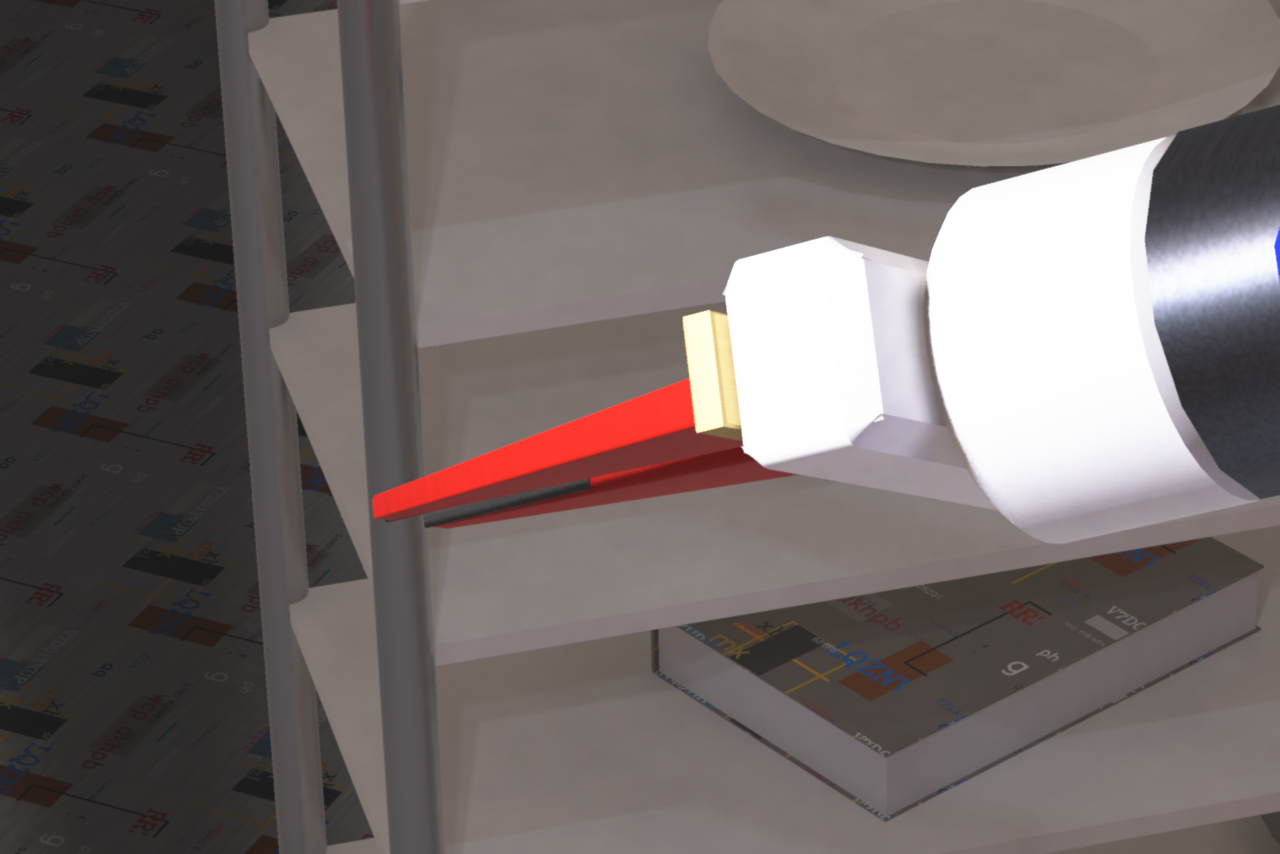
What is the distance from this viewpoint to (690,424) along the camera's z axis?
0.79 metres

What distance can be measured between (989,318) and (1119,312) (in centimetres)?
2.3

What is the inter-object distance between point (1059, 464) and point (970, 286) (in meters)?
0.03

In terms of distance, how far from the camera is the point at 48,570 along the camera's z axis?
2.61 metres

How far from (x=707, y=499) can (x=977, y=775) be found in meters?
0.17

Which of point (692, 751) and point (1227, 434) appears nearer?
point (1227, 434)

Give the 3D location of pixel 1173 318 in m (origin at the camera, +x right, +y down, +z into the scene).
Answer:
(0.082, -0.017, 0.744)

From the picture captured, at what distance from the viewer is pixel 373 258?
5.517 ft

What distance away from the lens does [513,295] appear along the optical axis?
172.7cm

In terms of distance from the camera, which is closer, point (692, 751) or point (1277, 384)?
point (1277, 384)

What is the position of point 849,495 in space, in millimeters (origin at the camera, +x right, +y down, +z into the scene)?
(80, 26, 1861)

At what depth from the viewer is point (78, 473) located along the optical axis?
269.8 centimetres

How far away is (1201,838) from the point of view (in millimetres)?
2121

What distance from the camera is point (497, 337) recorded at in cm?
197.6

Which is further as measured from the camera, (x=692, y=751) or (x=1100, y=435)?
(x=692, y=751)

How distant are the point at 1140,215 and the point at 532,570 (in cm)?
107.6

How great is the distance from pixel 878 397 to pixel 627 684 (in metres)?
1.25

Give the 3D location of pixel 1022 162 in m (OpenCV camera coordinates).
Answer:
(0.139, -0.096, 1.765)

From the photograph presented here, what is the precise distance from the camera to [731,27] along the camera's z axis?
1.87 m

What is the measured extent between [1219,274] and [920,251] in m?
1.01

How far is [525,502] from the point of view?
85.1 centimetres
